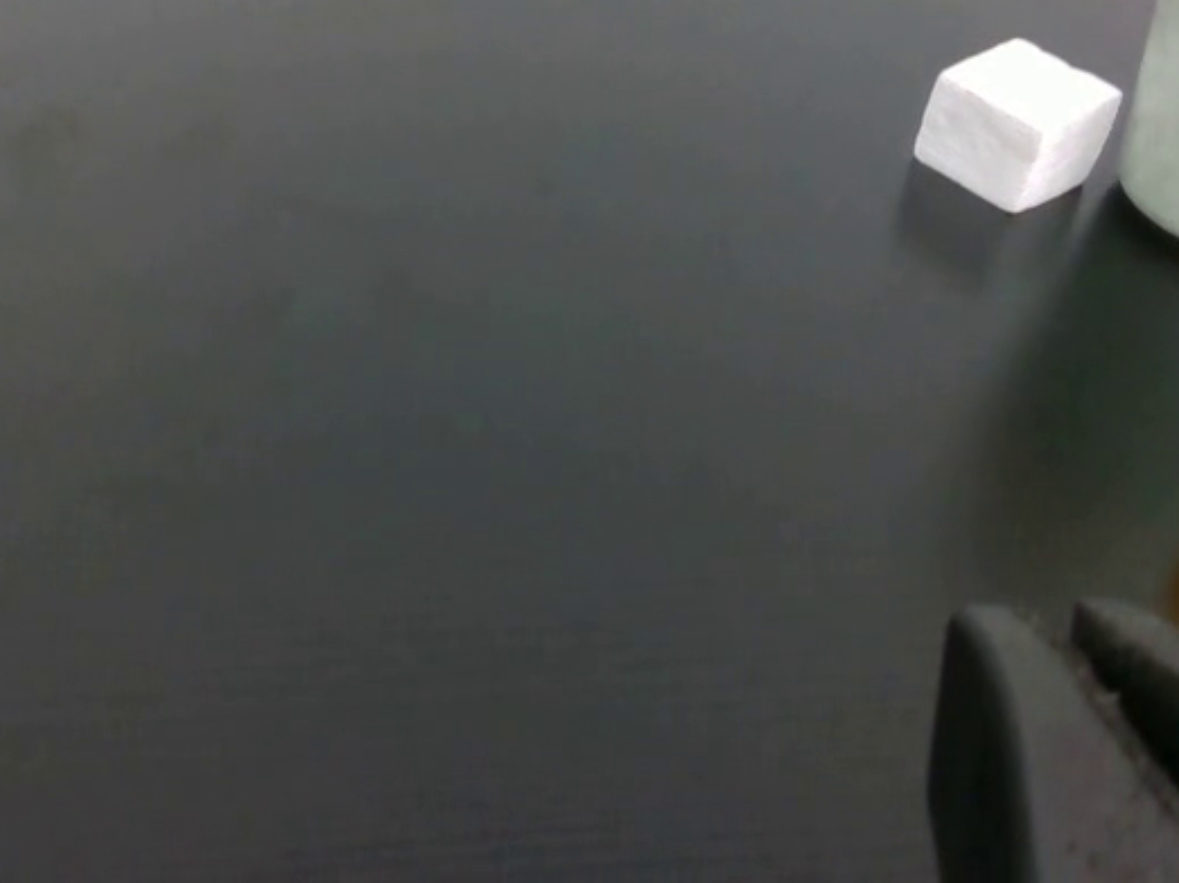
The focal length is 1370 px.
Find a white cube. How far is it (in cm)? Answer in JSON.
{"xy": [1015, 127], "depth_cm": 35.9}
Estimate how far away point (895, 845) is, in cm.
21.9
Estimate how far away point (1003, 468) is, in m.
0.290
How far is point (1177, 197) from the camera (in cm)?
35.9
